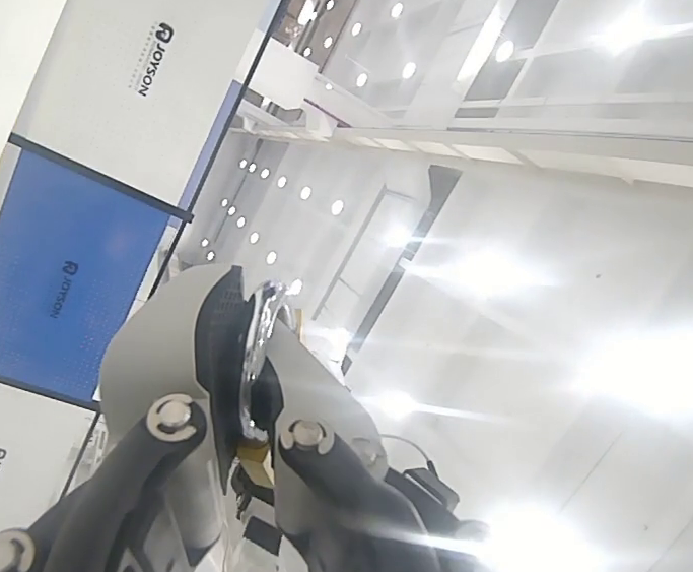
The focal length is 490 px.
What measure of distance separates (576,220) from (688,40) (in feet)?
6.345

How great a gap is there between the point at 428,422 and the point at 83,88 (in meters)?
5.610

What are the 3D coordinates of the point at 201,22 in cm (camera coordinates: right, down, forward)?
(-83.6, -153.4, 279.5)

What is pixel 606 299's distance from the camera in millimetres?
5523

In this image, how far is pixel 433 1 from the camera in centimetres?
734.9

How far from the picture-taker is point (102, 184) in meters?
2.870

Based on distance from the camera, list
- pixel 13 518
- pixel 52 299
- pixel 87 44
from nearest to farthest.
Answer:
pixel 87 44
pixel 52 299
pixel 13 518

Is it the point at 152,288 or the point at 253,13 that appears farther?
the point at 152,288

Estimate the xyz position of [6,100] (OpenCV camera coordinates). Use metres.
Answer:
(-0.338, -0.189, 0.442)

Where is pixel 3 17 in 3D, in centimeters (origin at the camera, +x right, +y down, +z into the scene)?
(-26.4, -21.1, 34.2)

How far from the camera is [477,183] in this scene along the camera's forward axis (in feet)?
23.379

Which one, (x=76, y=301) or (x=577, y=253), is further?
(x=577, y=253)

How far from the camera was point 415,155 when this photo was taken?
7994 mm

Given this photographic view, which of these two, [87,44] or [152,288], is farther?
[152,288]

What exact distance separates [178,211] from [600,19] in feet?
16.378

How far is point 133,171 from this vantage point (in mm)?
2910

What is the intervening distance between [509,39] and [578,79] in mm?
1260

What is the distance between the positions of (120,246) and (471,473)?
4991 mm

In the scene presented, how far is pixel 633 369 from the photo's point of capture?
16.962 feet

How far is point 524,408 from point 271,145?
21.056 ft

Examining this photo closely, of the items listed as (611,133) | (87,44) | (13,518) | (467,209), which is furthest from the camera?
(467,209)

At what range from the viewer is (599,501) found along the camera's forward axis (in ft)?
16.757

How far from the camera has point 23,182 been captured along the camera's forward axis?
272.1 centimetres
